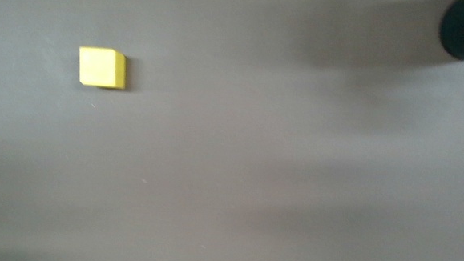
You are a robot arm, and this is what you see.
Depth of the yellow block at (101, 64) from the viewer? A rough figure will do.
Roughly 426 millimetres.

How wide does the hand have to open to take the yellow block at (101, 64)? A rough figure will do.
Roughly 63 millimetres.

